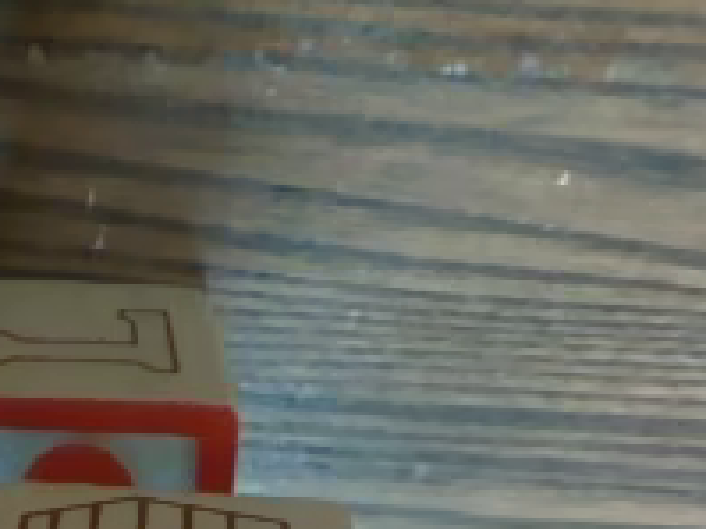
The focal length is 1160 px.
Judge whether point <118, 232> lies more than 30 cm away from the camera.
Nope.
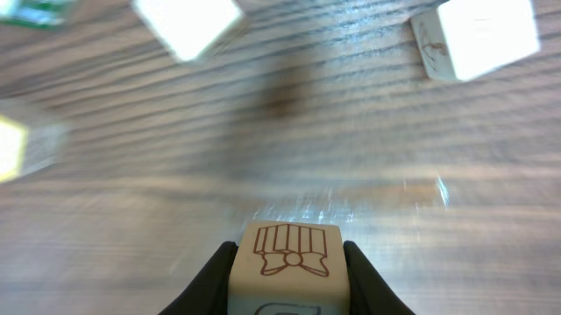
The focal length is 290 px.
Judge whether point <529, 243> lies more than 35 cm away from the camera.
Nope.
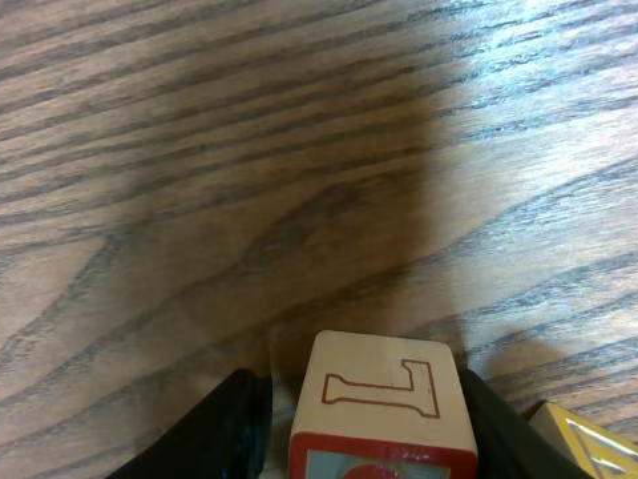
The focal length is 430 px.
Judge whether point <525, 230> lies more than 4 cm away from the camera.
Yep.
